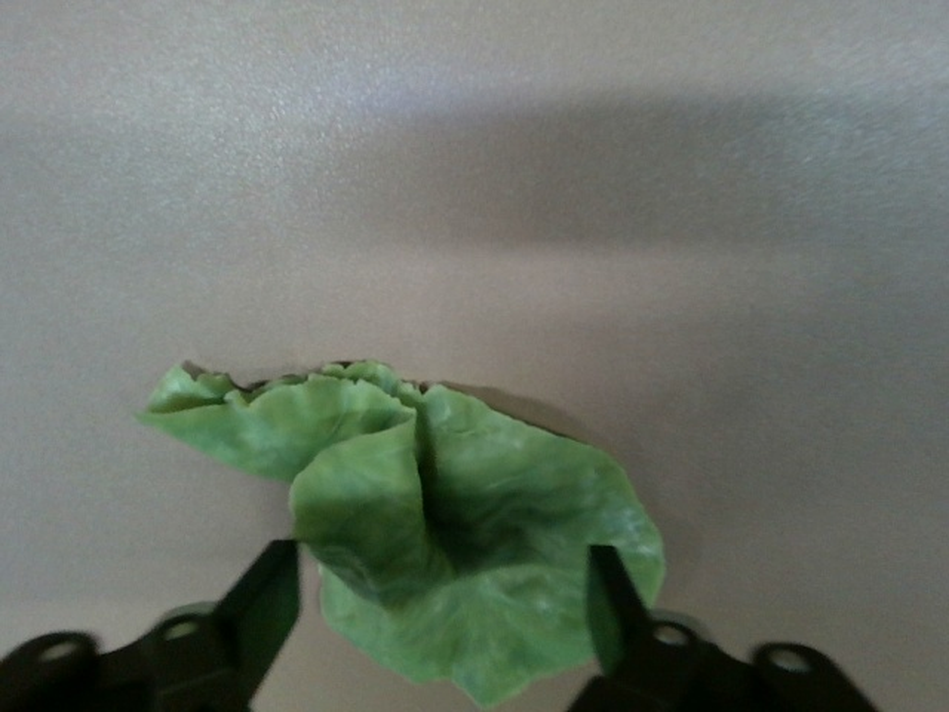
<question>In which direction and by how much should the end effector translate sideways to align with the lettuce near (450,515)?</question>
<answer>right: 0.3 centimetres</answer>
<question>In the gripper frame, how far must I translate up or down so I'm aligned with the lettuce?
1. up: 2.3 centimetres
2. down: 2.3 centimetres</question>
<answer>1</answer>
